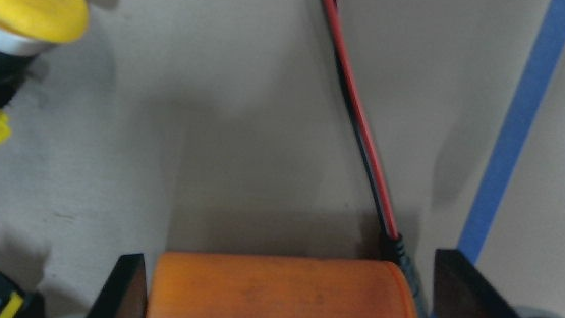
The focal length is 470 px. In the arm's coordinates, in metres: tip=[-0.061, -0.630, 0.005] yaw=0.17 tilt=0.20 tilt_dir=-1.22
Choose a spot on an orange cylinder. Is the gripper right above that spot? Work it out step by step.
Orange cylinder: pixel (278, 295)
Where the gripper would land: (285, 262)
Error right in the image ≈ -0.005 m
Error up in the image ≈ 0.002 m
Image right, in the arm's axes = (cos(yaw), sin(yaw)) = (cos(0.17), sin(0.17)) = (0.986, 0.169)
Image up, in the arm's axes = (-sin(yaw), cos(yaw)) = (-0.169, 0.986)
Move = error right × image right + error up × image up = -0.005 × (0.986, 0.169) + 0.002 × (-0.169, 0.986) = (-0.005, 0.001) m
New position = tip + move = (-0.061, -0.630) + (-0.005, 0.001) = (-0.066, -0.629) m
Distance to move = √((-0.005)² + 0.001²) = 0.005 m
Lined up (within 0.02 m)? 0.005 < 0.02, so yes
